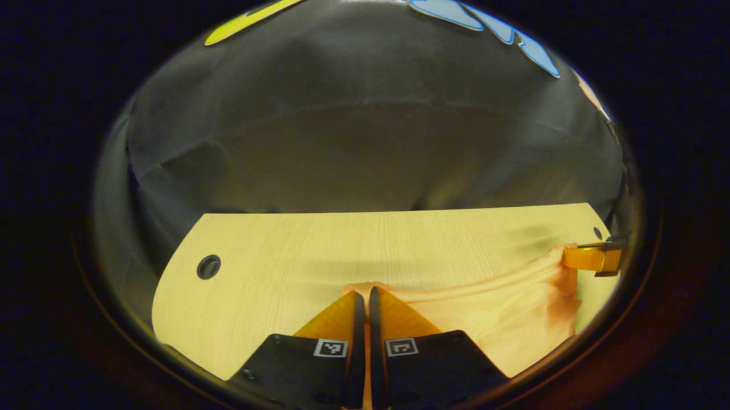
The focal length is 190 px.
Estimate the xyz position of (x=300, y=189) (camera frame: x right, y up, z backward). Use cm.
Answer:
(-10.4, 3.4, -27.9)

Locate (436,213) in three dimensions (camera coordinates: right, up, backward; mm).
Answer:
(118, -10, -286)

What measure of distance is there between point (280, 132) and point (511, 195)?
43.5 centimetres

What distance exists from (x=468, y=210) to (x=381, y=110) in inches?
9.38

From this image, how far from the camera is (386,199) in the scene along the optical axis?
11.45 inches

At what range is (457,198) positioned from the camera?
0.963 ft

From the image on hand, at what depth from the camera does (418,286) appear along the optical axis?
176mm

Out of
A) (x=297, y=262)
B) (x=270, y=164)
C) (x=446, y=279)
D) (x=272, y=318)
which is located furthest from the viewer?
(x=270, y=164)

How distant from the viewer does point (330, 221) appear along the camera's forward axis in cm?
28.0

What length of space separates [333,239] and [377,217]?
0.263 ft

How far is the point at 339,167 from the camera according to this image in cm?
25.3

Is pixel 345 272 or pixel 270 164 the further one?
pixel 270 164

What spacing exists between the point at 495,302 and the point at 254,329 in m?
0.27

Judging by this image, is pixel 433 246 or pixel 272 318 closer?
pixel 272 318

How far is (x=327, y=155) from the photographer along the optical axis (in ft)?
0.79

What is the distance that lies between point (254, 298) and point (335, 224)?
0.551 feet

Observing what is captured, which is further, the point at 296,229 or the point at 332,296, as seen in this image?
the point at 296,229

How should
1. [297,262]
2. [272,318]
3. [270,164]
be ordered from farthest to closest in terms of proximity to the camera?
[270,164] > [297,262] > [272,318]

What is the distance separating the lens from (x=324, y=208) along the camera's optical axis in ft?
0.99

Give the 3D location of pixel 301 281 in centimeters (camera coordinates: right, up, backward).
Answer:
(-7.3, -9.5, -18.5)

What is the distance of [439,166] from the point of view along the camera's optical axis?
251mm

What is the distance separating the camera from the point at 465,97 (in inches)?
6.82

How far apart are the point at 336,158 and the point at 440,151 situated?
148 mm
